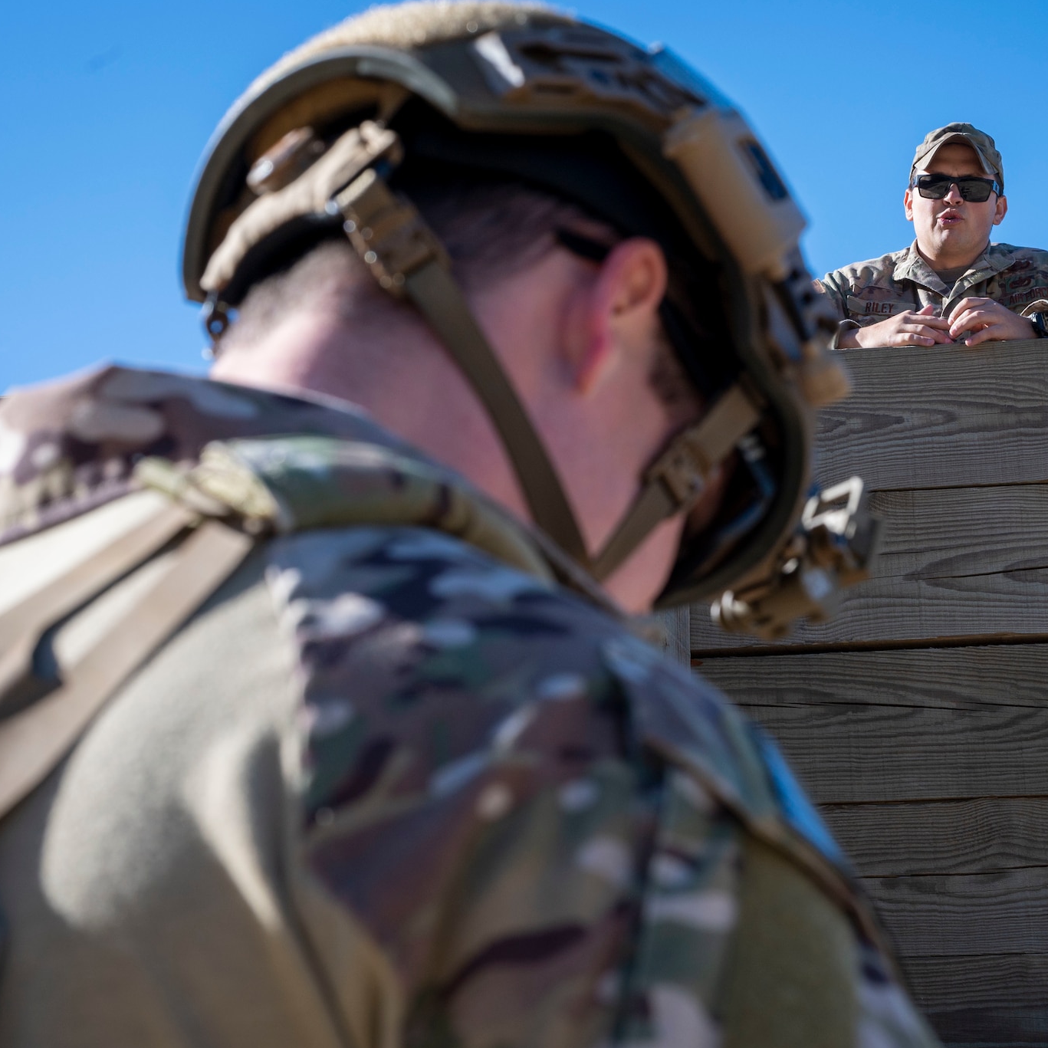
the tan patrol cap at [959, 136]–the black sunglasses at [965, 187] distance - 0.1 m
